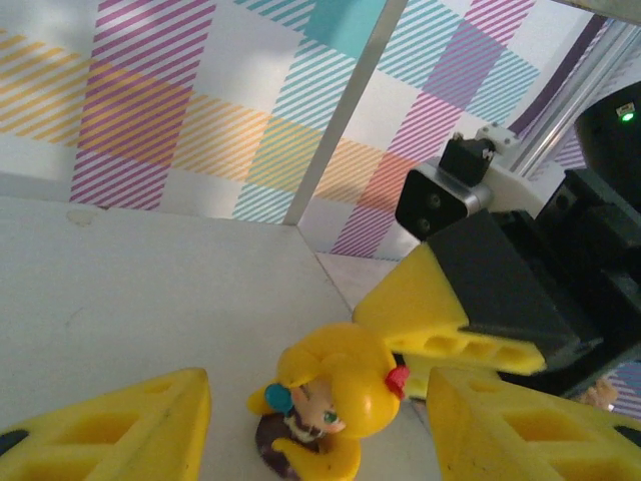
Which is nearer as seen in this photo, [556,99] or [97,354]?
[97,354]

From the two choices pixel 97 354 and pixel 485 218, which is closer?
pixel 97 354

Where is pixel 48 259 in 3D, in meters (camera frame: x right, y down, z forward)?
(-0.105, 0.007, 0.154)

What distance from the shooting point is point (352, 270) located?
582 mm

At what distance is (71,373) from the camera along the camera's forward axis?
12.4cm

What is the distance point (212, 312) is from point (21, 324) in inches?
2.66

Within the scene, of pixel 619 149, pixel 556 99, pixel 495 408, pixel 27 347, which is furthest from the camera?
pixel 556 99

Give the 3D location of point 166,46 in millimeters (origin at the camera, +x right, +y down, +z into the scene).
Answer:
(-133, -176, 351)

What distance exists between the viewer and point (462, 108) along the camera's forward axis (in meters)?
0.533

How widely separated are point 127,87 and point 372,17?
25.4 centimetres

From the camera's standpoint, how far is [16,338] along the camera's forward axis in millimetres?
125

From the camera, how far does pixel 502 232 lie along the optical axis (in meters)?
0.148

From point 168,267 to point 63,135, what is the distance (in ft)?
0.895

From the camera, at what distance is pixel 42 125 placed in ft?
1.158

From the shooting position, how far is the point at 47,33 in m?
0.314

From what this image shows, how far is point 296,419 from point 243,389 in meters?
0.037

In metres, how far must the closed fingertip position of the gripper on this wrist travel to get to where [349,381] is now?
0.014

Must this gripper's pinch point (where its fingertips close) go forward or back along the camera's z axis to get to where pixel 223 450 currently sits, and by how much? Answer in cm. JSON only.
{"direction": "forward", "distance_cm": 3.3}

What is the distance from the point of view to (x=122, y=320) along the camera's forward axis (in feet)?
0.483

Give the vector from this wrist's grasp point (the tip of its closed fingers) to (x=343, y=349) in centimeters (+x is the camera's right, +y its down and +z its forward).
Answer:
(0.7, -0.4, 2.0)

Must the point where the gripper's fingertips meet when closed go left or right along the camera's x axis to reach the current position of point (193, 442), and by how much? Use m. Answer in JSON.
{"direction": "left", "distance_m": 0.027}

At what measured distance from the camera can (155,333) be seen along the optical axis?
0.149 meters

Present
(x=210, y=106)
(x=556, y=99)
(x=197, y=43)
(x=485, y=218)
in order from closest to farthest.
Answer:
1. (x=485, y=218)
2. (x=197, y=43)
3. (x=210, y=106)
4. (x=556, y=99)

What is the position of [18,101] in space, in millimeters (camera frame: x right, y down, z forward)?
(-255, -120, 335)

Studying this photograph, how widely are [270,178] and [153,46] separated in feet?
0.624

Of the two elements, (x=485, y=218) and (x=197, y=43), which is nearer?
(x=485, y=218)

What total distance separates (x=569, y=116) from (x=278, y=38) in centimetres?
45.9
